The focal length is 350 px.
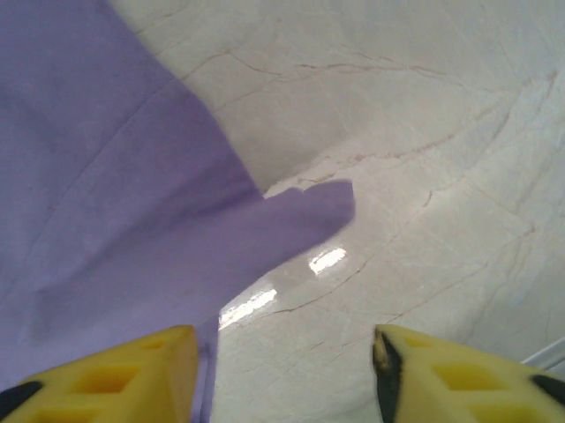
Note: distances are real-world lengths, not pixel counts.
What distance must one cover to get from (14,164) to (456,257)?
0.765 ft

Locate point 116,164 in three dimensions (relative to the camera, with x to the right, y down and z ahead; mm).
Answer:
(-76, -23, 161)

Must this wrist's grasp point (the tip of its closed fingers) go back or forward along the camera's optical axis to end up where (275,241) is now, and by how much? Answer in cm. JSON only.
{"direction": "forward", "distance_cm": 8.8}

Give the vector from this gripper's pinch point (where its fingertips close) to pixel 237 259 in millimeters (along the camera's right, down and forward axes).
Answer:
(-22, -11, 87)

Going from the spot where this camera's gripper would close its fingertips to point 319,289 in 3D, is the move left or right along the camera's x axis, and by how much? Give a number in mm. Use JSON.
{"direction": "right", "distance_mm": 21}

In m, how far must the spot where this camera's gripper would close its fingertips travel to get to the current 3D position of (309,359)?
0.117

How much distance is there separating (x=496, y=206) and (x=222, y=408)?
0.196m

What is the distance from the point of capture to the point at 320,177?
0.179 metres

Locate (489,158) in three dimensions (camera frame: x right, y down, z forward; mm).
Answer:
(119, -31, 194)

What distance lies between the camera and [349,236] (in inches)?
7.40

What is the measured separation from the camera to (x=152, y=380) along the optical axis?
2.56 inches

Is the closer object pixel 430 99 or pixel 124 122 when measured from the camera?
pixel 124 122

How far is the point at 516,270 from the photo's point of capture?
21.1 centimetres

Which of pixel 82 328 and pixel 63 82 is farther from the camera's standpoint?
pixel 82 328

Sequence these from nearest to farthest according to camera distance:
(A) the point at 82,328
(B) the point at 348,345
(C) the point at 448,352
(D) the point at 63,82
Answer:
(C) the point at 448,352, (D) the point at 63,82, (A) the point at 82,328, (B) the point at 348,345

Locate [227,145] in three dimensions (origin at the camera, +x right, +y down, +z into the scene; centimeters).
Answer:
(-2.5, -3.2, 16.8)

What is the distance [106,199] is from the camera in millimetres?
163

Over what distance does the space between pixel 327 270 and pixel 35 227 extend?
0.476ft

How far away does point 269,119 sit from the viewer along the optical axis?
16.9cm

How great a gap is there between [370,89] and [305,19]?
0.151 feet

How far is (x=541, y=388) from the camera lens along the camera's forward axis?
0.060 meters

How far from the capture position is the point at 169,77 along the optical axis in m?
0.158

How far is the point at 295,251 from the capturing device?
0.604ft

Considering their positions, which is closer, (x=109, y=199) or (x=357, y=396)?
(x=109, y=199)

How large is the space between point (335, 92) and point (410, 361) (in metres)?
0.137

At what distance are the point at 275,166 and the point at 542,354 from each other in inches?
8.61

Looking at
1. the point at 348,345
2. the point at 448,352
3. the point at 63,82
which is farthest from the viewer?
the point at 348,345
